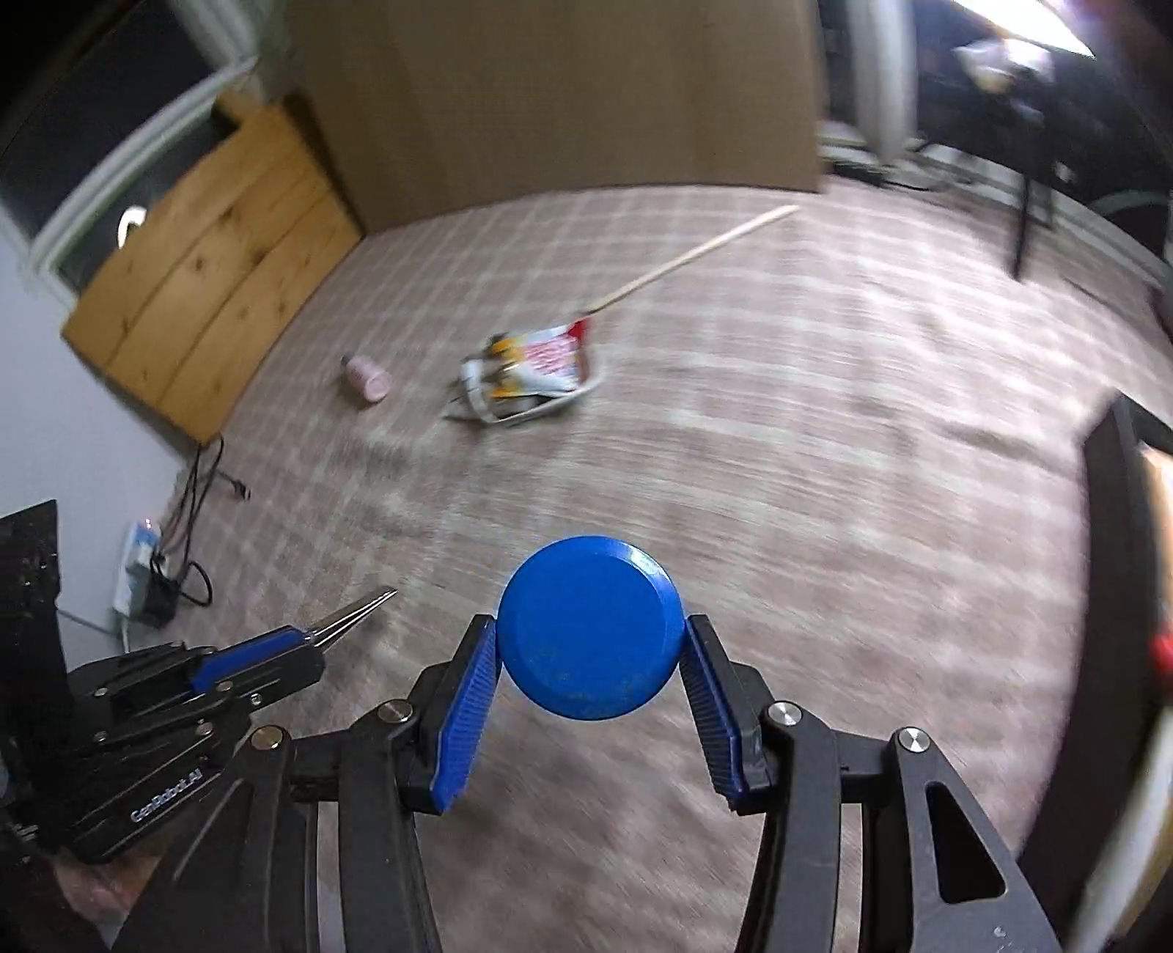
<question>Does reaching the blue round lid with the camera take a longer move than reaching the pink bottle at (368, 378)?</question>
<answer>no</answer>
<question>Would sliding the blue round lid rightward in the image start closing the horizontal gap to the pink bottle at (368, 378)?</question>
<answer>no</answer>
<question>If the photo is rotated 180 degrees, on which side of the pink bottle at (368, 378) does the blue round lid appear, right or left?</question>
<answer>left</answer>
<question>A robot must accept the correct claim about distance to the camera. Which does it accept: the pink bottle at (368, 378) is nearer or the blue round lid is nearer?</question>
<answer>the blue round lid is nearer</answer>
